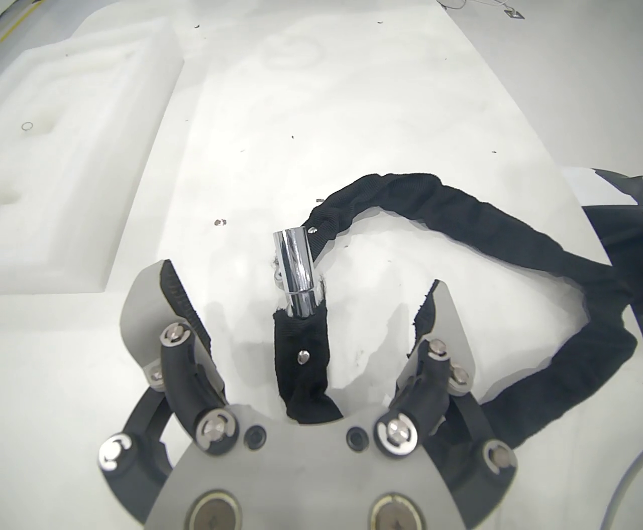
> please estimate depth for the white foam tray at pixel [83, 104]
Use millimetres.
205 millimetres.
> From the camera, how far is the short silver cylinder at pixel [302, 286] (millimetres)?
About 123 millimetres from the camera.
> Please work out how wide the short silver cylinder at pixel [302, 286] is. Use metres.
About 0.017 metres across.
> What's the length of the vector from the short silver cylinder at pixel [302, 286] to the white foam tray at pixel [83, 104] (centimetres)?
Approximately 27.7 centimetres.
